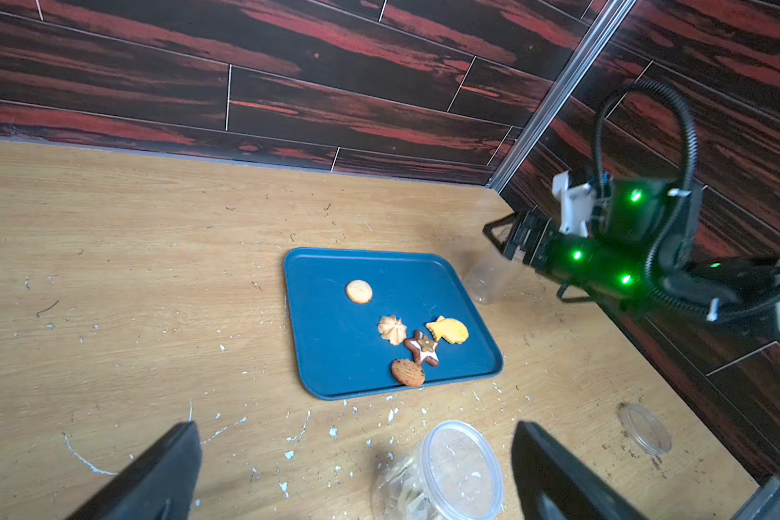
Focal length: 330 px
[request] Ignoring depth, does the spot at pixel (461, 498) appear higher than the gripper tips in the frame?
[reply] No.
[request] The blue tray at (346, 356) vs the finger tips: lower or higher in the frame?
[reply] In the frame, the blue tray at (346, 356) appears higher than the finger tips.
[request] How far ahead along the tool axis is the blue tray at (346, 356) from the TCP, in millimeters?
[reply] The along-axis distance from the fingertips to the blue tray works out to 246 millimeters.
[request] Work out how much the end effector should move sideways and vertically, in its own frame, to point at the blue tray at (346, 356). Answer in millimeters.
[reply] The alignment correction needed for the blue tray at (346, 356) in the end effector's frame is 4 millimeters left and 202 millimeters down.
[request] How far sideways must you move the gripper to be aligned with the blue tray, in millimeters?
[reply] The left-right offset of the blue tray with respect to the end effector is 4 millimeters left.
